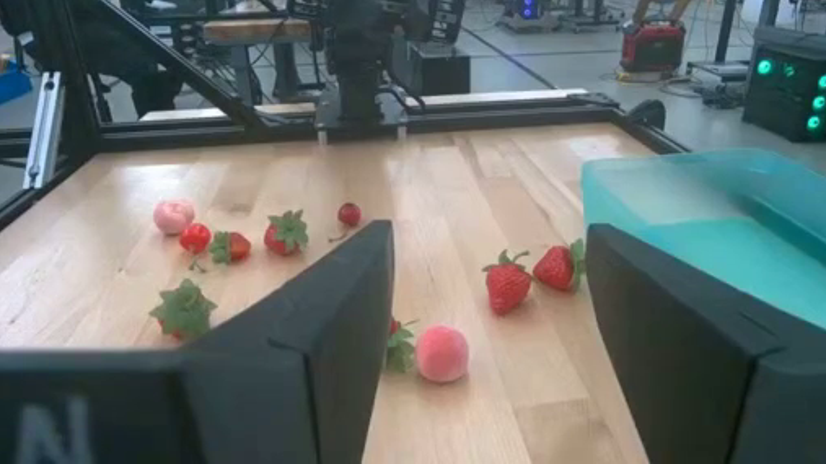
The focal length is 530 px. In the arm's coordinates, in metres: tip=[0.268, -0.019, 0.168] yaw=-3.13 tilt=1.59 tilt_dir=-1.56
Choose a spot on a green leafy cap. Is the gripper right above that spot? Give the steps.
Green leafy cap: at (184, 310)
Where the gripper would land: below the picture
Offset right in the picture ≈ -0.181 m
Offset up in the picture ≈ 0.202 m
Picture right, in the arm's axes = (cos(yaw), sin(yaw)) = (cos(-3.13), sin(-3.13)) = (-1.000, -0.012)
Picture up, in the arm's axes = (-sin(yaw), cos(yaw)) = (0.012, -1.000)
Move = offset right × picture right + offset up × picture up = -0.181 × (-1.000, -0.012) + 0.202 × (0.012, -1.000) = (0.183, -0.200) m
New position = tip + move = (0.268, -0.019) + (0.183, -0.200) = (0.451, -0.219) m
Length of the move = √(0.183² + (-0.200)²) = 0.271 m
Lined up (within 0.02 m)? 0.271 ≥ 0.02, so no
